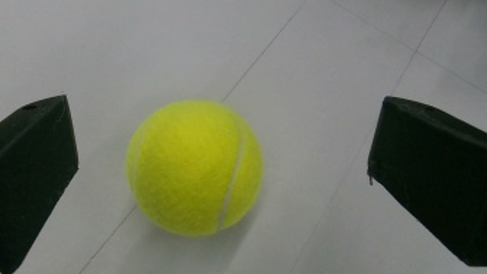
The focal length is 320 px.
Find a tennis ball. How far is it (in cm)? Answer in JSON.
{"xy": [193, 154], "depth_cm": 12.8}
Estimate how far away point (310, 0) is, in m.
0.254
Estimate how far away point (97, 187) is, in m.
0.181
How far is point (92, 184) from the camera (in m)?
0.181
